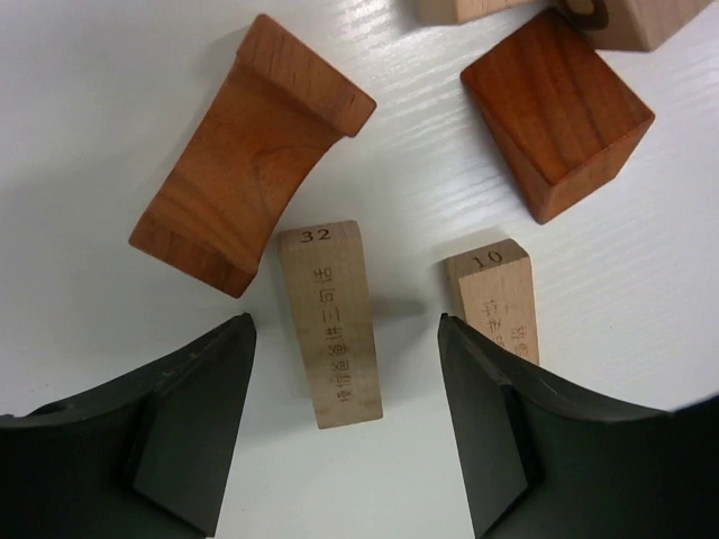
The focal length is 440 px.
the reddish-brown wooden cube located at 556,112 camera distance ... 4.4 inches.
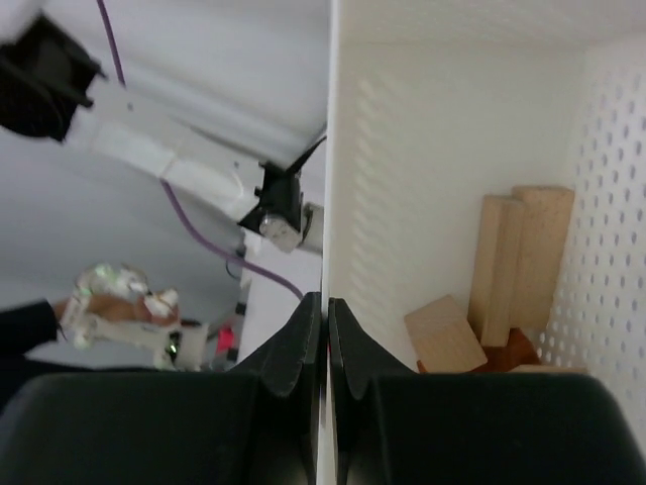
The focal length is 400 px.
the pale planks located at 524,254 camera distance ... 8.2 inches.
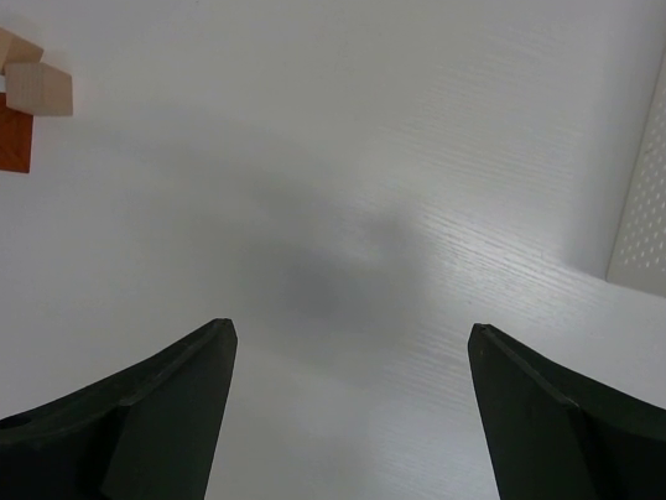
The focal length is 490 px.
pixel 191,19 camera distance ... 14.3 inches.
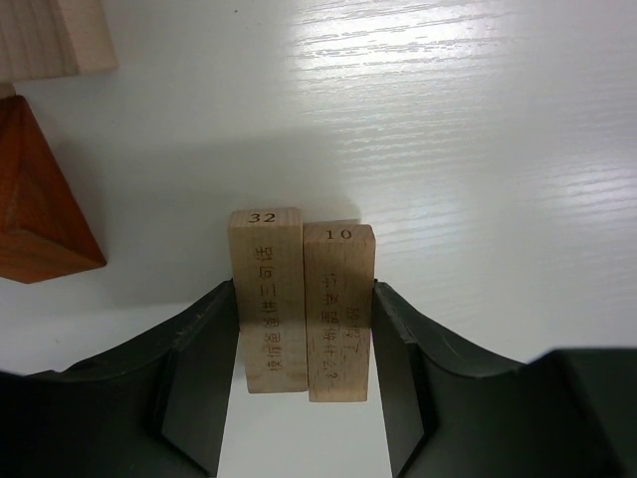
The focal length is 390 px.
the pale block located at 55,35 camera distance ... 3.2 inches.
